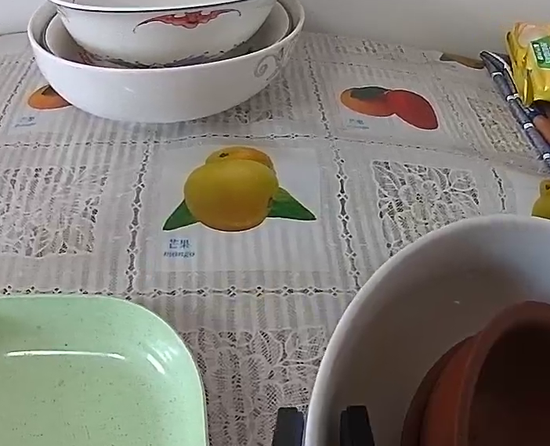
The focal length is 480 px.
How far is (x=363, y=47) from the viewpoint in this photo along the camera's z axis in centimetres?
45.1

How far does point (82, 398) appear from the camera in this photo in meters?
0.192

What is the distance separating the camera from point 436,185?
0.322m

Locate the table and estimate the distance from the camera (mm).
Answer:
(78, 194), 281 mm

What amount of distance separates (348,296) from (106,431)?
0.473ft

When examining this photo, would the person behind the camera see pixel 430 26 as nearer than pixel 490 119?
No

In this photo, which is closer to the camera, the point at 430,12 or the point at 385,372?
the point at 385,372

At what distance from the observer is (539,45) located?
1.289 ft

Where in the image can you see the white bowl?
[483,256]

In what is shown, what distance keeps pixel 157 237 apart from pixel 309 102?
0.172 meters

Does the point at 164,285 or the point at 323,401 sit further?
the point at 164,285

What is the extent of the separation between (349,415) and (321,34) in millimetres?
431

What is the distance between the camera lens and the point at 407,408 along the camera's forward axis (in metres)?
0.110

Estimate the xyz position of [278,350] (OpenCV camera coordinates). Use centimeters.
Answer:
(0.1, 6.3, 23.3)

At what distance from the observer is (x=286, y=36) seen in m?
0.317

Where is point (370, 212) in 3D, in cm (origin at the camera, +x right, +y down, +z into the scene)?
(6.0, -0.7, 30.3)

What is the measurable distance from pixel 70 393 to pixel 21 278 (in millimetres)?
81

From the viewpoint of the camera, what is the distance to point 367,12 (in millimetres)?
456

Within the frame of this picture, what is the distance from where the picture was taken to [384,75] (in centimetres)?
42.0
